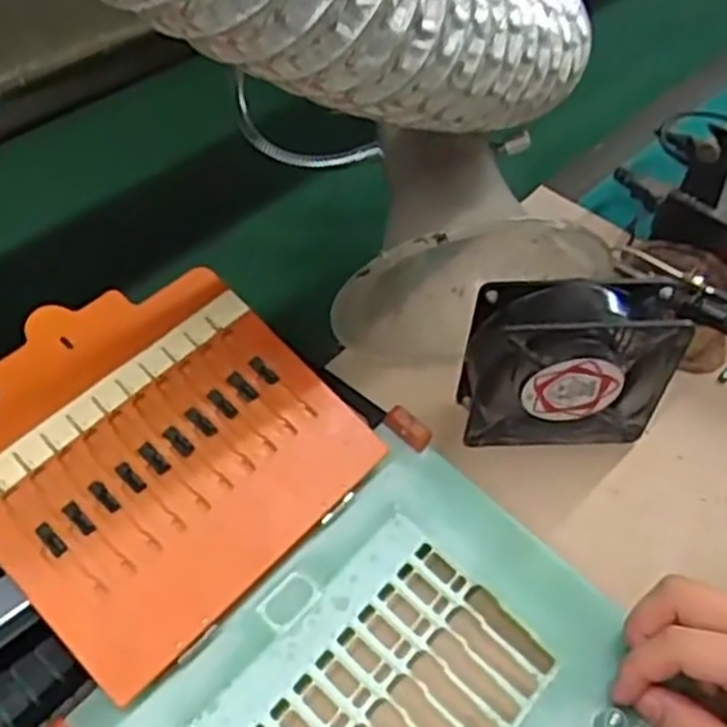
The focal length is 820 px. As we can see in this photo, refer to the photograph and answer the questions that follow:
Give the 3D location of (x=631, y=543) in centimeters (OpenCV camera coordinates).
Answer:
(16.2, 10.9, 51.0)

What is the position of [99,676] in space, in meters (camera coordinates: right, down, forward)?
(-0.126, 0.149, 0.391)

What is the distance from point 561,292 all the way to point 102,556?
297 mm

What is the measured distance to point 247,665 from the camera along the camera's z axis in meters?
0.428

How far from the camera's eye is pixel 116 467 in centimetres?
43.7

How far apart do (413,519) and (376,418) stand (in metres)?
0.078

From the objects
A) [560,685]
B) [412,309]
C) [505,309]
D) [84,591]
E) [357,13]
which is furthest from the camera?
[412,309]

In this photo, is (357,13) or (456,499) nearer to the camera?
(357,13)

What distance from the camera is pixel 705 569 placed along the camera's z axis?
506 millimetres

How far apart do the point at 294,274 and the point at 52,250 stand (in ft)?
0.672

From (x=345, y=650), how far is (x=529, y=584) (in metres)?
0.113

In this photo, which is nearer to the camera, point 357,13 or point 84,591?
point 357,13

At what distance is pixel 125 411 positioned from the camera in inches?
17.80

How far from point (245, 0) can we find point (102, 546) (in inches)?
11.25

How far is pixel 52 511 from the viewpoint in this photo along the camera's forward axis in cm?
41.8

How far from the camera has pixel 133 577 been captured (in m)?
0.414

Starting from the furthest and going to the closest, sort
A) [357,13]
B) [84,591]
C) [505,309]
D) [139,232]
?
[139,232] > [505,309] > [84,591] > [357,13]

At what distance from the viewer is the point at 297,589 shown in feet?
1.481

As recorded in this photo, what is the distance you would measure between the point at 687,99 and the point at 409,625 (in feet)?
1.989

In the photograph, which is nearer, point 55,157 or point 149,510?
point 149,510

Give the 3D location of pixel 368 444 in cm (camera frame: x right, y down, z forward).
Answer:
(0.3, 4.7, 48.0)

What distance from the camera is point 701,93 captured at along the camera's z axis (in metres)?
0.821

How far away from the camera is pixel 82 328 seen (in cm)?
46.8
